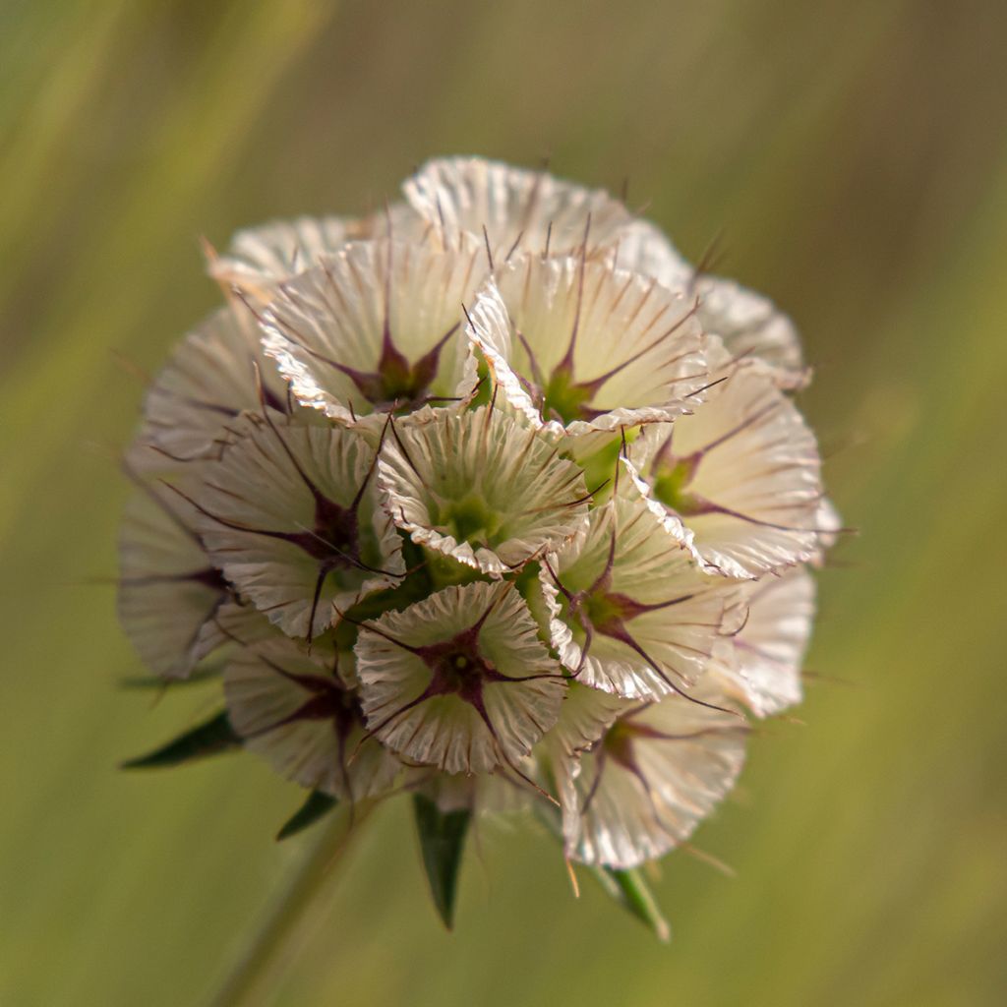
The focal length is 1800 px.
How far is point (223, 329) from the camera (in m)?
0.069
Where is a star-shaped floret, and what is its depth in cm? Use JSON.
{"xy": [588, 344], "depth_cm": 6.6}
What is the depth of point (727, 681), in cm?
6.8
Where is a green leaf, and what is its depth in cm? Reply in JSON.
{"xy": [621, 887], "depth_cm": 6.9}
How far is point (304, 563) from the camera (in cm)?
6.4
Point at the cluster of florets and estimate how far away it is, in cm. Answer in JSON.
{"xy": [483, 511], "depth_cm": 6.3}
